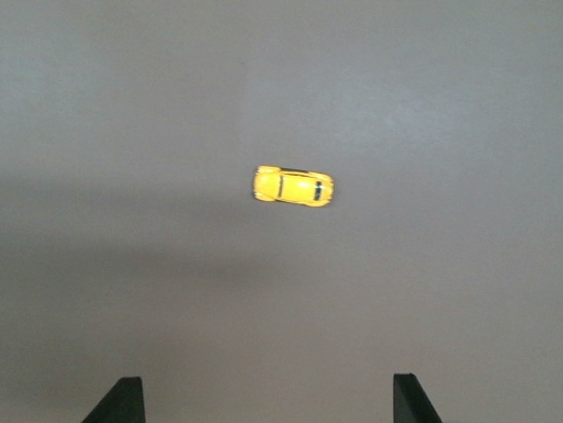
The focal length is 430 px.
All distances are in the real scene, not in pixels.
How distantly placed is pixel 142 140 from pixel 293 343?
0.361m

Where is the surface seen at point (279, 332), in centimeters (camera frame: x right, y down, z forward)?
(-0.3, 17.8, 62.1)

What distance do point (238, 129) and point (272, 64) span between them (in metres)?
0.096

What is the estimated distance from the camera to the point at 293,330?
620mm

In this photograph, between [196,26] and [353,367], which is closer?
[196,26]

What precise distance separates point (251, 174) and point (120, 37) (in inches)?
9.81

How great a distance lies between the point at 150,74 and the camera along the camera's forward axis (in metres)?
0.581

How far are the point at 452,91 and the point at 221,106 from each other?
31.0cm

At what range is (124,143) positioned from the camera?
0.596 m

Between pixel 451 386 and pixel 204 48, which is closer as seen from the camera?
pixel 204 48

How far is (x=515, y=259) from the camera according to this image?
0.586 meters

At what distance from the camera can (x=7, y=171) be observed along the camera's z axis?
0.611 metres

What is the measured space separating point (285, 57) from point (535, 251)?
1.435ft

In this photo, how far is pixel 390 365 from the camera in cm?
61.8

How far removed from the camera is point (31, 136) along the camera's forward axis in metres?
0.603

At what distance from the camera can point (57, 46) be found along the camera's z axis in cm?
58.4

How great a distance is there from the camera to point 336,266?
0.604 meters

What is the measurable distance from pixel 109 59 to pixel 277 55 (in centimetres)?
22.5

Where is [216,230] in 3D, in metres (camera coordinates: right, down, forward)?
(-0.091, 0.027, 0.606)

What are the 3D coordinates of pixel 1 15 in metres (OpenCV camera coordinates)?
(-0.370, -0.258, 0.582)

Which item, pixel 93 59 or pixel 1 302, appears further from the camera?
pixel 1 302
